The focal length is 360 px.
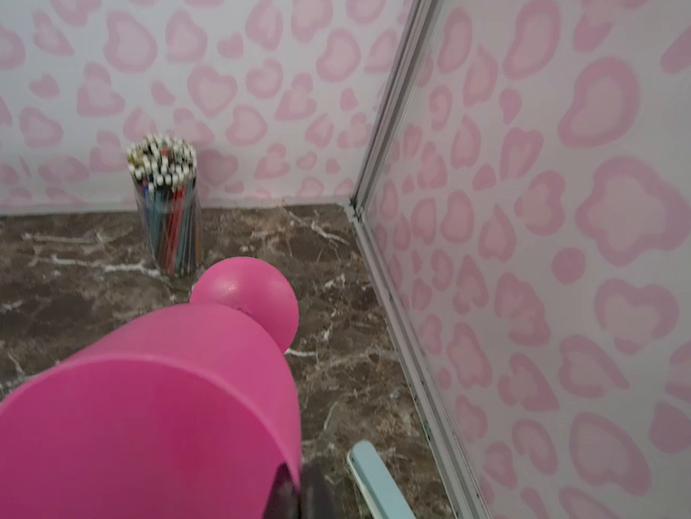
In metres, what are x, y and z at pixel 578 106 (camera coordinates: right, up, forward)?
(0.219, 0.136, 0.388)

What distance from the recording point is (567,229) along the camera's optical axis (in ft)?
1.33

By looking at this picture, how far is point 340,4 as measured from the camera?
524mm

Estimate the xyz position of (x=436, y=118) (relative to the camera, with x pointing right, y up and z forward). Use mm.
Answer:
(132, 196, 576)

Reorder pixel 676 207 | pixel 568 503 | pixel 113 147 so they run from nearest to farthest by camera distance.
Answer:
pixel 676 207 → pixel 568 503 → pixel 113 147

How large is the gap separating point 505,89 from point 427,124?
146 mm

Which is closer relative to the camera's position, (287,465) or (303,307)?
(287,465)

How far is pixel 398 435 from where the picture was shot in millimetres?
490

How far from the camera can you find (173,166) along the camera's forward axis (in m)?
0.42

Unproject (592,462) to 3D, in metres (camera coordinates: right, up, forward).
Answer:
(0.242, -0.190, 0.389)

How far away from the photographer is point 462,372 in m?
0.56

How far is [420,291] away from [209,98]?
45.3 centimetres

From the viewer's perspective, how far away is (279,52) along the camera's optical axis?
1.777ft

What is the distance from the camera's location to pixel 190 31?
48.3cm

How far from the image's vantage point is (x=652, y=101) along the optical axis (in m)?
0.34

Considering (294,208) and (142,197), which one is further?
(294,208)

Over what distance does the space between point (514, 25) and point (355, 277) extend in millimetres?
373

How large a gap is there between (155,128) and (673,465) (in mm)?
713

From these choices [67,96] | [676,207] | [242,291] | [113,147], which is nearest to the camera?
[242,291]

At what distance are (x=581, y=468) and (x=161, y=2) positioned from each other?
2.293ft

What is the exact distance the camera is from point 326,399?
19.33 inches

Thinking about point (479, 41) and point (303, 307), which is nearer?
point (479, 41)

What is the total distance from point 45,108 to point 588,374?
751 mm
